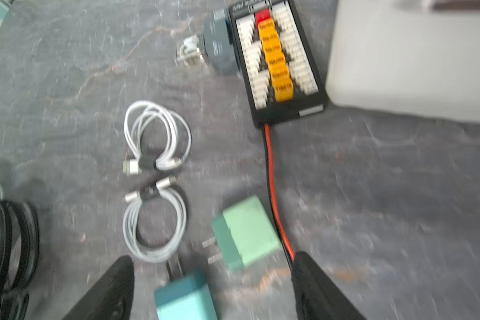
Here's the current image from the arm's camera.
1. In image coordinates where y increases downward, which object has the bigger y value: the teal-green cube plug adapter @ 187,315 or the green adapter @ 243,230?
The teal-green cube plug adapter.
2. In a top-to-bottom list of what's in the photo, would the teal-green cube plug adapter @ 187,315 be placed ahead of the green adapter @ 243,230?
No.
